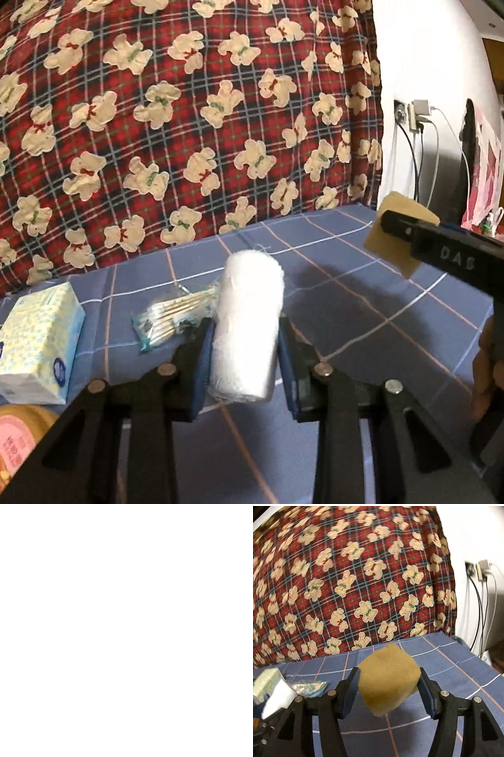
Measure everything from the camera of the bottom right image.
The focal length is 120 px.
How far back from the lens is the wall socket at <476, 570>? I need it in inches.
Answer:
about 14.5 inches
How far is point <414, 707> from where the picture was taken? I need it in inches.
Answer:
about 6.3 inches
What's the depth of the yellow sponge at <388, 680> in this frame? I need it in inches.
Answer:
about 3.9 inches
I'm checking: point <360, 595> further than 6 inches from the camera? Write 1 for yes and 0 for no.
Answer:
1
What's the spatial distance between the yellow sponge at <388, 680> and the wall socket at <476, 570>? I need it in inches.
Answer:
about 25.0 inches
